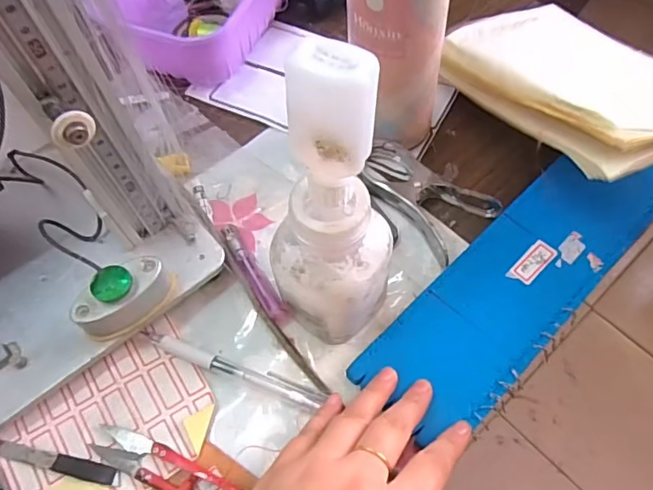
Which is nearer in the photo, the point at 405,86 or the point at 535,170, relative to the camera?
the point at 405,86

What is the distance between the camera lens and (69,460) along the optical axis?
31.8cm

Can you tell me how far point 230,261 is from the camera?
36.4cm

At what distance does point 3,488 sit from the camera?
0.312m

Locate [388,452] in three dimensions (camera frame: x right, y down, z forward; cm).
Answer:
(3.2, 10.5, 26.0)

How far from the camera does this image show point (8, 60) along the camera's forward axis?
0.794 ft

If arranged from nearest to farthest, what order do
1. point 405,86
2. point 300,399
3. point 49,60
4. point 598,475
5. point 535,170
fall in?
point 49,60, point 300,399, point 405,86, point 535,170, point 598,475

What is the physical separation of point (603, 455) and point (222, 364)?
0.848 metres

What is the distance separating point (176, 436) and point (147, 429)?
1.9 cm

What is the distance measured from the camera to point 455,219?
386 millimetres

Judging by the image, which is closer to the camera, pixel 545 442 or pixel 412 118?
pixel 412 118

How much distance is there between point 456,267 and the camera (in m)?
0.354

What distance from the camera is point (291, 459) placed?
0.873ft

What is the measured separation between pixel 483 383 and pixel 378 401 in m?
0.069

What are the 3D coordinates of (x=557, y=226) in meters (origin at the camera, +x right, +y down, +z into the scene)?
(0.164, -0.013, 0.363)

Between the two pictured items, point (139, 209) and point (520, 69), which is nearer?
point (139, 209)

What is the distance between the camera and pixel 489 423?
0.941m

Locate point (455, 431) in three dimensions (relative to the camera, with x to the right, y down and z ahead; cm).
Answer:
(7.5, 10.7, 29.2)

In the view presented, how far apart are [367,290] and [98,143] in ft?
0.542

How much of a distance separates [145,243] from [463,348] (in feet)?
0.741

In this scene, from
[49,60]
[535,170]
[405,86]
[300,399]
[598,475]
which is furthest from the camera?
[598,475]

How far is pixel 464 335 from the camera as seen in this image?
330 mm

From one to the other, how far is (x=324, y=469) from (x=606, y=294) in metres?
0.977
